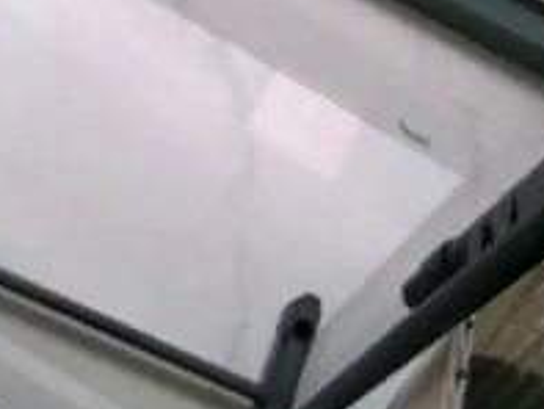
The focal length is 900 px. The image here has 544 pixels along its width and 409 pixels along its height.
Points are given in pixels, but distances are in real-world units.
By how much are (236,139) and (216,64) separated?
0.365ft

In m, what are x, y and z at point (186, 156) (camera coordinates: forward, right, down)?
(1.088, -0.105, -0.060)

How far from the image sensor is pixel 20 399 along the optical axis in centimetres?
92.1

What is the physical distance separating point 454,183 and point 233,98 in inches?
12.34

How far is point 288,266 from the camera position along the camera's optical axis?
1.074m

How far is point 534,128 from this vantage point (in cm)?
130.8

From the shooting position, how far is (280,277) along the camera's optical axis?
106.5cm

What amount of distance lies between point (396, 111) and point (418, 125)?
0.035 m

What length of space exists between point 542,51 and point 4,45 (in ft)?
2.465

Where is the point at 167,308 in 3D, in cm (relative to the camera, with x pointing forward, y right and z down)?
(100.2, -11.8, 11.2)

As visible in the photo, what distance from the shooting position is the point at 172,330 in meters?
0.996

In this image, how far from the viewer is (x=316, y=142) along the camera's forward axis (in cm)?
116.4

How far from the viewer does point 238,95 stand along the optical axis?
1.153 m

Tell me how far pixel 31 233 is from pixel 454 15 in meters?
0.684

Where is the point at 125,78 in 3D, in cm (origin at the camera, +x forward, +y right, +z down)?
(110.5, -18.4, -15.8)

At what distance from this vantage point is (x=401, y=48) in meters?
1.289

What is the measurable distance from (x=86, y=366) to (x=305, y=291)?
0.266 meters

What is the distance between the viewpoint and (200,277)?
1.031m
